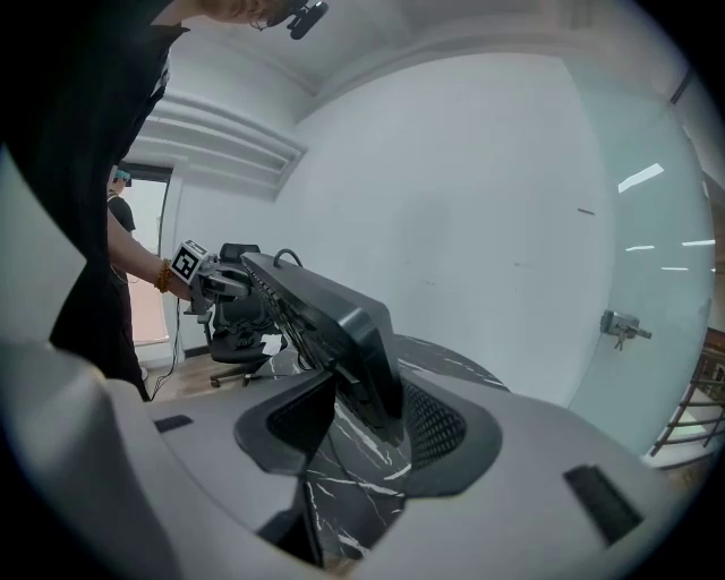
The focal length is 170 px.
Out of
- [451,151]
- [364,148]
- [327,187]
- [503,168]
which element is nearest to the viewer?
[503,168]

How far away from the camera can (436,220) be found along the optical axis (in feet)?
2.39

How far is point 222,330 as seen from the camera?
3.297ft

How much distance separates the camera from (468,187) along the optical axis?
0.63 meters

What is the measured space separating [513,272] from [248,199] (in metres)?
2.08

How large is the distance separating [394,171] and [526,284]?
0.84 meters

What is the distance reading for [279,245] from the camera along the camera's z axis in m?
1.52

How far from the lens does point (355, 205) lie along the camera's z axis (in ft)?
3.24

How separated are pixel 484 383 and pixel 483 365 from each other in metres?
0.20

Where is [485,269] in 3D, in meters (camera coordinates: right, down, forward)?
(0.492, -0.080, 0.628)

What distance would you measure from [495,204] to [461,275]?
0.34m

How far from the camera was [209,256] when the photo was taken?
30.8 cm

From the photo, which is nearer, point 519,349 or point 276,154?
point 519,349

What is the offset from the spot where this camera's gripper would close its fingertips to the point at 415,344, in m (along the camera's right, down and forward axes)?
(0.225, 0.204, 0.633)

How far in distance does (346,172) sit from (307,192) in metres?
0.42

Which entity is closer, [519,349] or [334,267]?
[519,349]

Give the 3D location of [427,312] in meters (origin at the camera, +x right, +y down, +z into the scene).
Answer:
(0.288, 0.113, 0.783)

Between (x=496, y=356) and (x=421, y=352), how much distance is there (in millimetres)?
334

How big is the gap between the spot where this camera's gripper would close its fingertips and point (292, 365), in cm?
49.1

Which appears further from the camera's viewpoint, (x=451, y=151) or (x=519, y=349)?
(x=451, y=151)

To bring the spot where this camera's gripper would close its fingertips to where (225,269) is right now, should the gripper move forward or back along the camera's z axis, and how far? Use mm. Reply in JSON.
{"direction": "forward", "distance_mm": 251}

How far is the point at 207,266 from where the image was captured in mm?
296

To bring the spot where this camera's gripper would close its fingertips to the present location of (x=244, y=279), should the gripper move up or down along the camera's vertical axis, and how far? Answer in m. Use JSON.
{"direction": "up", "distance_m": 0.076}

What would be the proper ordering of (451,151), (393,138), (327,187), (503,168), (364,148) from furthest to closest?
(327,187) → (364,148) → (393,138) → (451,151) → (503,168)

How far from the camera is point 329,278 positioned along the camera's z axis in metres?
1.15

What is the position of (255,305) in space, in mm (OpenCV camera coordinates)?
(-934, 143, 1285)

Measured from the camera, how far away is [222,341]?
0.92 metres
